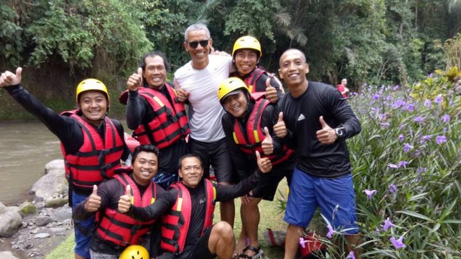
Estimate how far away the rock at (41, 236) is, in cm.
578.9
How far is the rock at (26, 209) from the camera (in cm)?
650.8
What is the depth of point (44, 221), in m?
6.21
